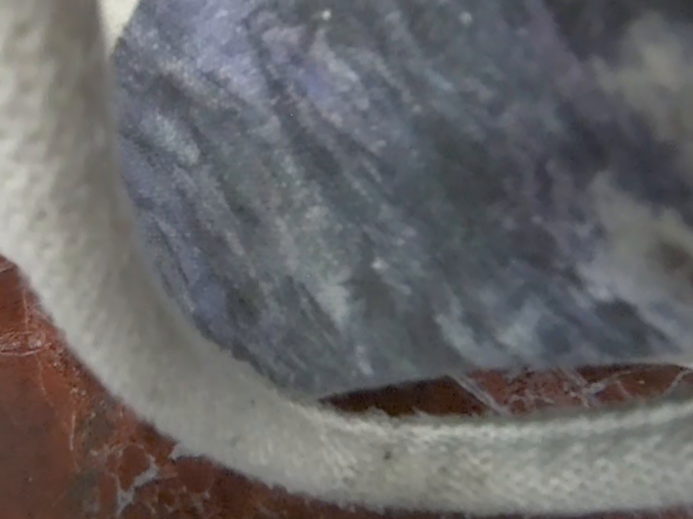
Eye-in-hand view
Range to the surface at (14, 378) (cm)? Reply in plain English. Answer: The surface at (14, 378) is at a depth of 17.5 cm.
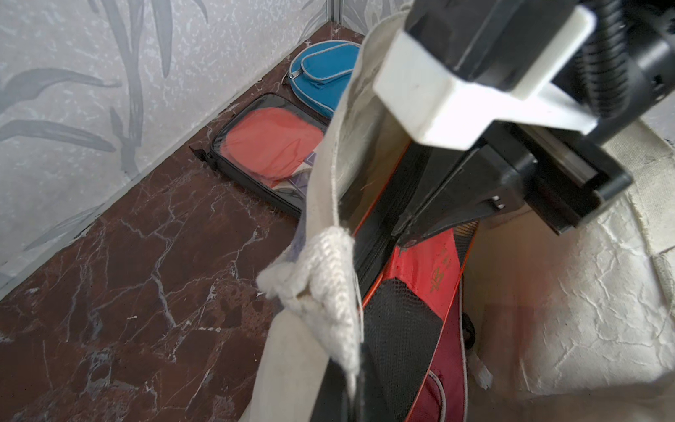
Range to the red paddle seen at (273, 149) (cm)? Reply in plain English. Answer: The red paddle seen at (273, 149) is at a depth of 48.1 cm.
